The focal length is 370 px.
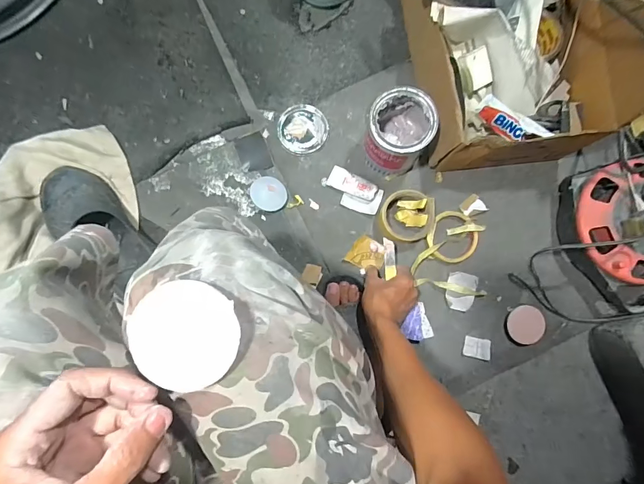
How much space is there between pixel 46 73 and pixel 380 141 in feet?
2.116

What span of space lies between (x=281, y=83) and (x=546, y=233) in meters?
0.564

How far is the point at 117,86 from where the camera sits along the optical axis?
69.6cm

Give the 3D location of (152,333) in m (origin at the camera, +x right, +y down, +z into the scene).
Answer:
(-0.103, 0.056, 0.225)

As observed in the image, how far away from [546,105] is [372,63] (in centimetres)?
31.5

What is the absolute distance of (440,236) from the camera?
2.234 ft

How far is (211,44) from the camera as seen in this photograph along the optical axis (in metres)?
0.700

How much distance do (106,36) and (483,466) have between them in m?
0.894

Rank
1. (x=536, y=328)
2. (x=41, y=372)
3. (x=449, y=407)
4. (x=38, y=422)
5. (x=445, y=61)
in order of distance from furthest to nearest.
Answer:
(x=536, y=328) > (x=445, y=61) > (x=449, y=407) > (x=41, y=372) > (x=38, y=422)

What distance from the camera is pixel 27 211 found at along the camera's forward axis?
61.7cm

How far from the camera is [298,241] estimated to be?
0.669m

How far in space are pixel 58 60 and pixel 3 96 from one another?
119 millimetres

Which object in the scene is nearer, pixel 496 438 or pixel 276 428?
pixel 276 428

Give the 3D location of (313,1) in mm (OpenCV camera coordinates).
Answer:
(-16, -452, 694)

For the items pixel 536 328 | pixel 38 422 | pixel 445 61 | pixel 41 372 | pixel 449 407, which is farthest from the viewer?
pixel 536 328

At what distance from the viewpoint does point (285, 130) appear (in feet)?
2.259

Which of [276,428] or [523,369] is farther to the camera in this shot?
[523,369]

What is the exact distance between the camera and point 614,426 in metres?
0.644

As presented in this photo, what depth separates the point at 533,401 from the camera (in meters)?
0.665

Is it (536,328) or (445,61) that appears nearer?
(445,61)

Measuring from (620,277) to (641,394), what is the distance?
193 millimetres

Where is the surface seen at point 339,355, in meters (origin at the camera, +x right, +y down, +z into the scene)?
(0.015, 0.098, 0.318)

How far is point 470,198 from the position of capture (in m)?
0.667
